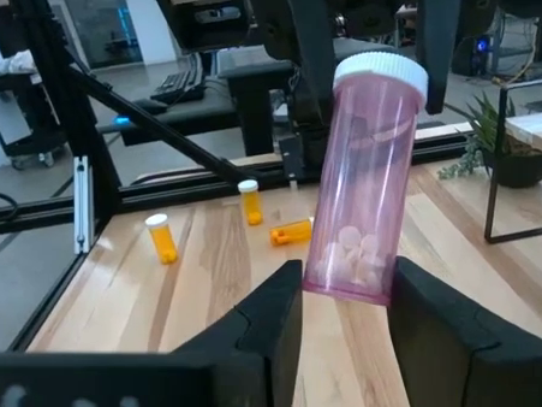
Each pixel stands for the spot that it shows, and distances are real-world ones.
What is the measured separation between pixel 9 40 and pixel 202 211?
4.253m

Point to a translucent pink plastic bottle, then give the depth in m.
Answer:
(361, 182), 0.101 m

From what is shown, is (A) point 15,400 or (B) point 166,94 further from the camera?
(B) point 166,94

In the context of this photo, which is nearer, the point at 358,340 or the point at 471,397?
the point at 471,397

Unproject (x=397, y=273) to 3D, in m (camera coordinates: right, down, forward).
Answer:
(0.032, 0.018, 0.095)

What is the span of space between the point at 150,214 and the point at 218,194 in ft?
0.382

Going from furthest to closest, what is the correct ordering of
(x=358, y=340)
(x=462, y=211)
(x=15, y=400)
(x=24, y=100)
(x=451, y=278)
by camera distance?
(x=24, y=100), (x=462, y=211), (x=451, y=278), (x=358, y=340), (x=15, y=400)

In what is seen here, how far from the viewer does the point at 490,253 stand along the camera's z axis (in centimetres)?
42.0

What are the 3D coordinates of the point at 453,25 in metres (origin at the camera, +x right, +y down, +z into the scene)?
(0.053, -0.052, 0.109)

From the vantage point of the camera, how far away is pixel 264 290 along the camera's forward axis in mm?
83

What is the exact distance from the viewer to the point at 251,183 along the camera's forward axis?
21.87 inches

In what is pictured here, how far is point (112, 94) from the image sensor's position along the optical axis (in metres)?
0.613

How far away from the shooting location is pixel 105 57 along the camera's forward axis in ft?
14.293

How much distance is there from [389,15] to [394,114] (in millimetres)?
94

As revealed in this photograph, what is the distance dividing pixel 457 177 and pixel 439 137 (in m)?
0.146

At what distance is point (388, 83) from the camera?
0.330 ft

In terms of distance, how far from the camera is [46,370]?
36mm

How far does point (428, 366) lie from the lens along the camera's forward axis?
0.248ft
